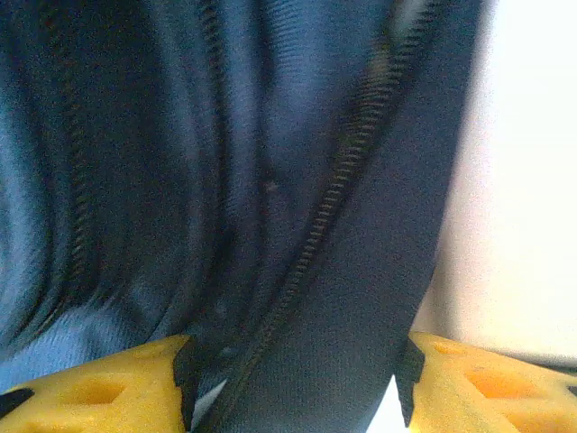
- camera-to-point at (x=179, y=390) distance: 8.0 cm
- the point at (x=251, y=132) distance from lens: 9.4 cm
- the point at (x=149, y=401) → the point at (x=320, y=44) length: 8.6 cm
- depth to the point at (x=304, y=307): 9.3 cm
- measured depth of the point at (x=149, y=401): 6.4 cm
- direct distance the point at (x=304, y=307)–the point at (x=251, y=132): 4.8 cm
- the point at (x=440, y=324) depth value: 9.6 cm
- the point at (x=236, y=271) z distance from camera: 9.8 cm
